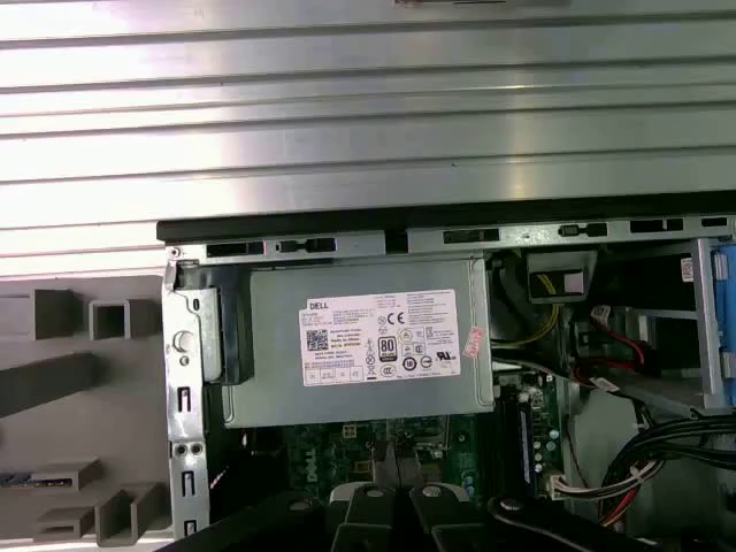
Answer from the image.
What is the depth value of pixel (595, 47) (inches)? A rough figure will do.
~16 inches.

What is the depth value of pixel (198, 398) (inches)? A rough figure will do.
~8 inches.

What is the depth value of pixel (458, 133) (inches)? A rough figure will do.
~15 inches.

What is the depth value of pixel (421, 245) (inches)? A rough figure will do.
~8 inches.

